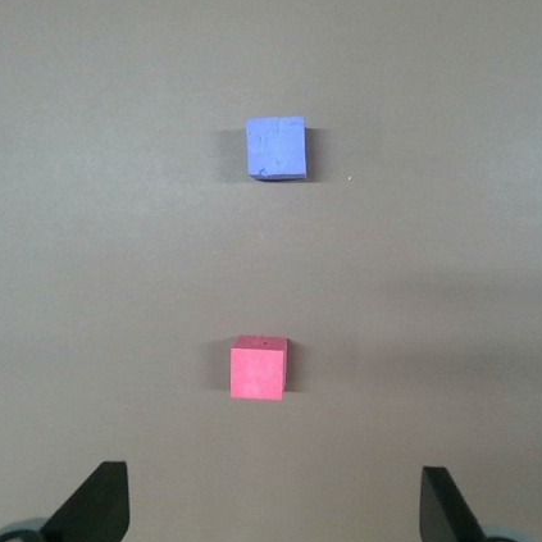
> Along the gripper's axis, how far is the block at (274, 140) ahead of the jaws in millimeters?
377
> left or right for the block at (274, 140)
left
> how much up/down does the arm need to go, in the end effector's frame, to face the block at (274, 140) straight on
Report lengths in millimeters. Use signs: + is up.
205
